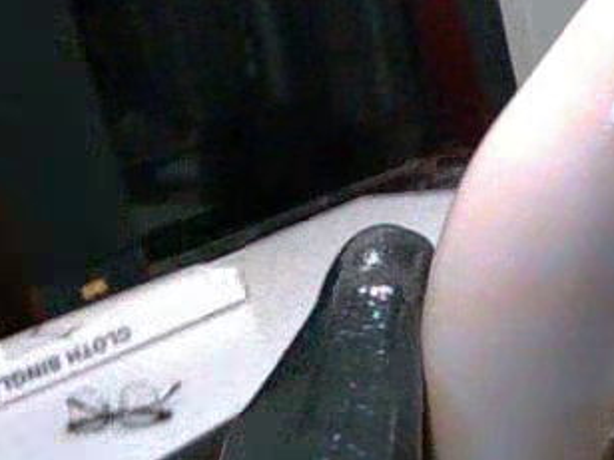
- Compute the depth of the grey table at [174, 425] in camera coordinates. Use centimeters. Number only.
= 84.6
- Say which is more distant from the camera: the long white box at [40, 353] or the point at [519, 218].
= long white box at [40, 353]
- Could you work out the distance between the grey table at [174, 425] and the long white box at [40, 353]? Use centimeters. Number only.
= 30.4
